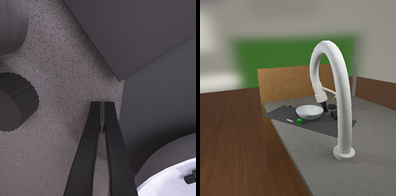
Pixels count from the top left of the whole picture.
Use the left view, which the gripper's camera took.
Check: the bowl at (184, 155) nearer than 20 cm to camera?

yes

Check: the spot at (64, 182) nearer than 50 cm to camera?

yes

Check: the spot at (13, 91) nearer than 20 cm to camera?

yes

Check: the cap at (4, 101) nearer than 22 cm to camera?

yes

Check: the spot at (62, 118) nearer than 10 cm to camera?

no

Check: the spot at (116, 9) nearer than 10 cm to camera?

yes

